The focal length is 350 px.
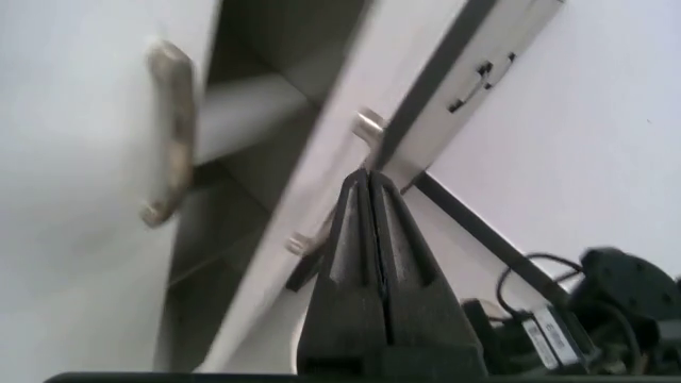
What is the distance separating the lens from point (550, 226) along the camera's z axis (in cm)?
123.9

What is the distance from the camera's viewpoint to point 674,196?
1.003 m

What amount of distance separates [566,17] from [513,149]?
440 mm

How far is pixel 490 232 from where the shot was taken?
1343mm

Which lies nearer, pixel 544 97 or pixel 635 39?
pixel 635 39

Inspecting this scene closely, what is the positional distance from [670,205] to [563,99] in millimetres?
438

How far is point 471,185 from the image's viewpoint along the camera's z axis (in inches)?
52.02

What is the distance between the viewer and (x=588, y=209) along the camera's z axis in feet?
3.896

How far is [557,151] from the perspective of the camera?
3.922 feet

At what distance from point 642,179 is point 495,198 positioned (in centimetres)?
43.5

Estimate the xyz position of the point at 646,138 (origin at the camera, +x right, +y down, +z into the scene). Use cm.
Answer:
(92.5, -17.0, 102.2)

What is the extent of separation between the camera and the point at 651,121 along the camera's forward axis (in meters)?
0.993

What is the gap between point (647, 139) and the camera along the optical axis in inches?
40.27

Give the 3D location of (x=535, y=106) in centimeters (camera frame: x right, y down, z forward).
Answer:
(68.0, -30.4, 117.9)

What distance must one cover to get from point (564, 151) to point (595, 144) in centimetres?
8.9

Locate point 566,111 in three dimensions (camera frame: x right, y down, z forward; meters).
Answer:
(0.758, -0.279, 1.135)

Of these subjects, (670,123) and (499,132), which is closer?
(670,123)

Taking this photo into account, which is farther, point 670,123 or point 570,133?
point 570,133

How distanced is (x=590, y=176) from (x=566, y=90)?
301 millimetres

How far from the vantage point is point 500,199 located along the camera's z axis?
1321 millimetres

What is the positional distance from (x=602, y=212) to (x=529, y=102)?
44.3 centimetres
